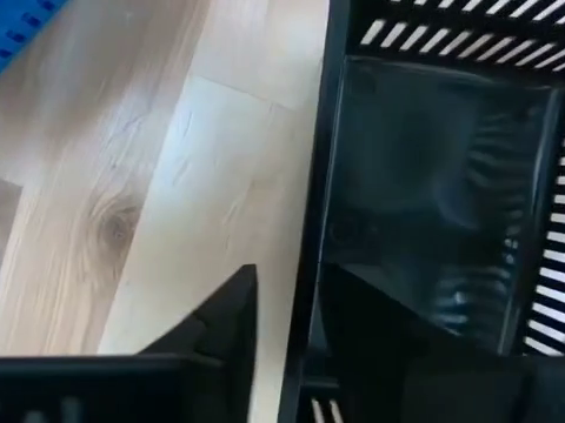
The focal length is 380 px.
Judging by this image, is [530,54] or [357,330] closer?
[357,330]

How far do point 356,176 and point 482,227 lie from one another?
53 mm

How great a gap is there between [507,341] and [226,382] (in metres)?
0.143

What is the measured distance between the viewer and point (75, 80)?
0.429ft

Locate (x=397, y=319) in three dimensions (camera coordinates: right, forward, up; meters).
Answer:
(0.021, 0.073, -0.020)

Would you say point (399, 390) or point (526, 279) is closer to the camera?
point (399, 390)

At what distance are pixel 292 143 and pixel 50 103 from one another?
89 mm

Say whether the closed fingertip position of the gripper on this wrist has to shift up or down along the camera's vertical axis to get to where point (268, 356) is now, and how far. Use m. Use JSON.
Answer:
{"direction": "down", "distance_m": 0.037}

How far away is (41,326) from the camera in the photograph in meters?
0.138

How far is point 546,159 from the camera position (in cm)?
14.9

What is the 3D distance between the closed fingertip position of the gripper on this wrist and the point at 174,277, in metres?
0.054

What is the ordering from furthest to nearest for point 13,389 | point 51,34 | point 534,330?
point 534,330 > point 51,34 > point 13,389

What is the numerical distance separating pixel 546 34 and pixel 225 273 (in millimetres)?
132

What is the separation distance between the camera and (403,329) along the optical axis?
0.068 meters

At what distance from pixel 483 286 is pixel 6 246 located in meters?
0.182

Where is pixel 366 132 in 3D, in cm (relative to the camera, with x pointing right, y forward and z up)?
(3.0, 14.0, 2.9)

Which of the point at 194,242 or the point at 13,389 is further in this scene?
the point at 194,242

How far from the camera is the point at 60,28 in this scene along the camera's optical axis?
12.9cm

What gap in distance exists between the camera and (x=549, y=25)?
4.74 inches

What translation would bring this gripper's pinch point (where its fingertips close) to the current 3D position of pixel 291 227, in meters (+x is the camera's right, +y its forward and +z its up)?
(0.002, 0.035, 0.014)

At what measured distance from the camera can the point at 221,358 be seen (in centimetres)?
5.6

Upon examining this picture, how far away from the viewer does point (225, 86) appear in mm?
137

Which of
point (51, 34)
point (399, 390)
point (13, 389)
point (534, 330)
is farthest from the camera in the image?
point (534, 330)

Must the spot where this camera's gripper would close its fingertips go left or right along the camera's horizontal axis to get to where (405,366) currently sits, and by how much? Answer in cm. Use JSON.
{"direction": "right", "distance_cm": 1.7}

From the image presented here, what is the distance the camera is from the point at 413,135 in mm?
143

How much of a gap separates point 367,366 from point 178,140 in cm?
10.0

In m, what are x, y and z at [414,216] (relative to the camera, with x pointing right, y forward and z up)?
(0.049, 0.146, -0.002)
